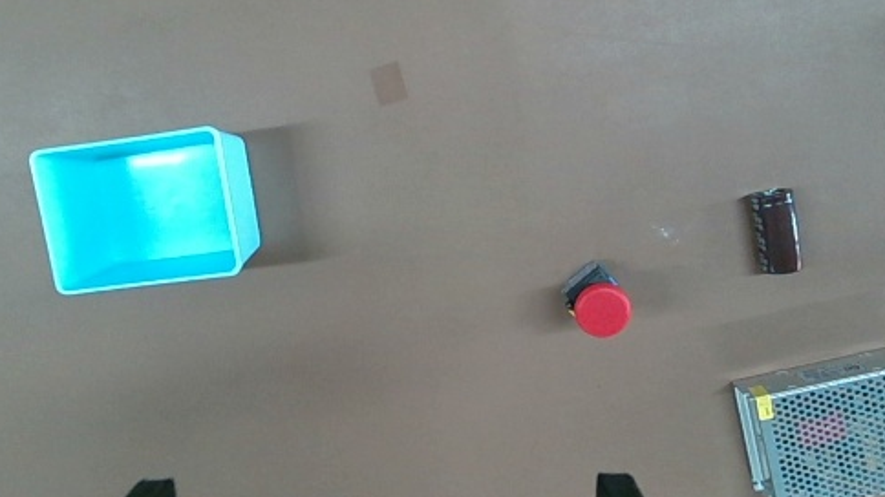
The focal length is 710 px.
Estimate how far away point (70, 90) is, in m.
0.573
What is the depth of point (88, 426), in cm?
61.5
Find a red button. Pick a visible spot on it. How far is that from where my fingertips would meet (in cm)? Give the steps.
Where the fingertips would meet: pixel (390, 493), depth: about 16.4 cm
Red button: pixel (602, 309), depth: about 49.3 cm
Forward = object depth - fingertip depth = 49.3 - 16.4 = 32.9 cm
Right of the fingertips: about 12.6 cm
Down from the fingertips: about -0.4 cm
Straight-line distance = sqrt(forward^2 + right^2 + down^2) = sqrt(32.9^2 + 12.6^2 + (-0.4)^2) = 35.2 cm
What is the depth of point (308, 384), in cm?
59.4
